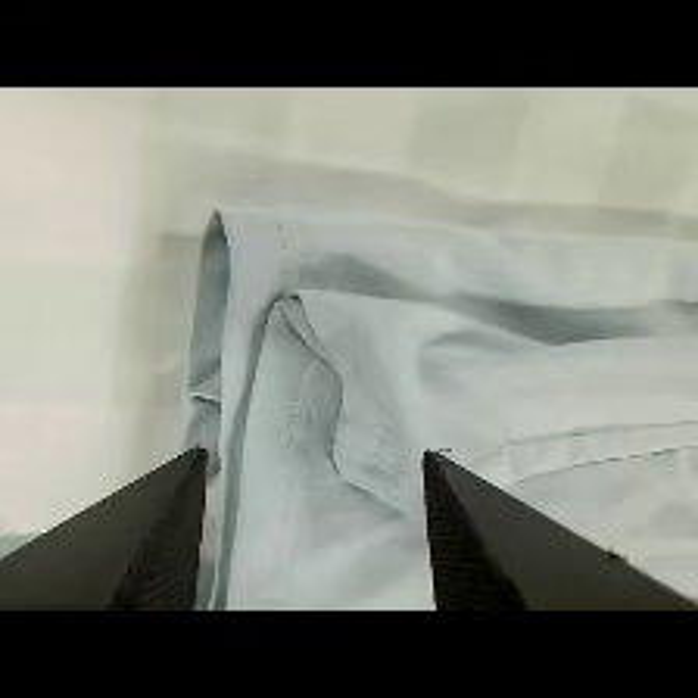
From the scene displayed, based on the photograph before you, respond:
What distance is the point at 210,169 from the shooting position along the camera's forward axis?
20.0 cm

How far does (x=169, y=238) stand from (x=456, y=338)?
10.1cm

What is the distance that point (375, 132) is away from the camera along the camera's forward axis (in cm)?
21.6

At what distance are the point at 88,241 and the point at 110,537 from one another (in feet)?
0.41

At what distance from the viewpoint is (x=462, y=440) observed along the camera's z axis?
263 mm

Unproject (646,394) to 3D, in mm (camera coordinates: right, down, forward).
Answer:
(128, 13, 297)

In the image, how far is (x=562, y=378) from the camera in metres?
0.28

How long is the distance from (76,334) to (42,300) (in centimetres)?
1.3

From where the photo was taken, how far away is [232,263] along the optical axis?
209 millimetres

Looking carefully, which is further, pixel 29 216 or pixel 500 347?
pixel 500 347

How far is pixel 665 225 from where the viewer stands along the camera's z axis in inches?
10.87

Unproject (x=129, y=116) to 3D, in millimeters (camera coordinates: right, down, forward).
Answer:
(-49, -61, 187)

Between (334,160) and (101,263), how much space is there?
71 mm

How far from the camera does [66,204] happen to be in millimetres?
188

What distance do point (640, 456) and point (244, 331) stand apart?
187mm

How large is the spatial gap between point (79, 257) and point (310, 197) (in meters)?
0.07

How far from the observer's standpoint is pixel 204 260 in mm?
206

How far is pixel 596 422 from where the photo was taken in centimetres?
29.0

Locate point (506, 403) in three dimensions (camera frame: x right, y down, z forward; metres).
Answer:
(0.065, 0.015, 0.267)

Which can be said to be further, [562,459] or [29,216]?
[562,459]

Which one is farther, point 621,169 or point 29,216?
point 621,169
